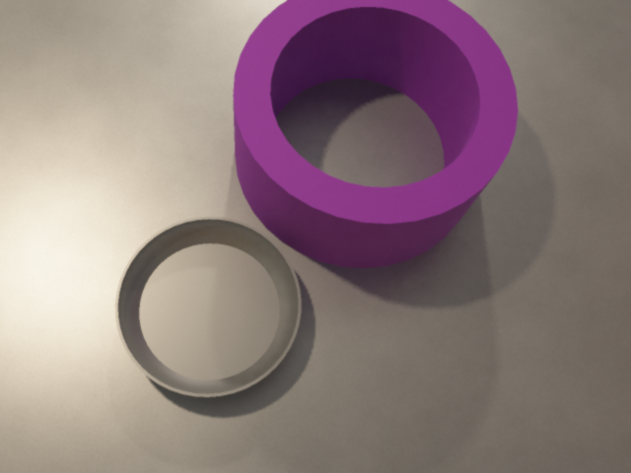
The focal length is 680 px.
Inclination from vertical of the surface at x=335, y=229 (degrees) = 0
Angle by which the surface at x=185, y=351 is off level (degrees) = 0
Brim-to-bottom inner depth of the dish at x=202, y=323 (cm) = 1.0
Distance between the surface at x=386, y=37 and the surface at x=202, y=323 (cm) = 13.6
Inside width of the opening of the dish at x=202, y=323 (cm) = 6.7
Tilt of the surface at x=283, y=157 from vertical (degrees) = 90
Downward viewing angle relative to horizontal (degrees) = 68
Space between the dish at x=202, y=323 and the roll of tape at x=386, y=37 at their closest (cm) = 0.6
